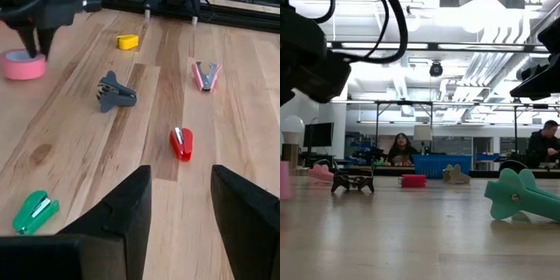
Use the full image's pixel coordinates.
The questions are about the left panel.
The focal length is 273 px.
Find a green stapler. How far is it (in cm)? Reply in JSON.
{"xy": [34, 210], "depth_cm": 23.3}
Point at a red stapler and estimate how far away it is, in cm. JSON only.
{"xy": [181, 142], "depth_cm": 31.4}
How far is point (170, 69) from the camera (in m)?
0.457
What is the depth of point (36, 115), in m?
0.342
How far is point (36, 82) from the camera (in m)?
0.394
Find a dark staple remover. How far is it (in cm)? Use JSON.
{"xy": [113, 92], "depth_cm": 35.9}
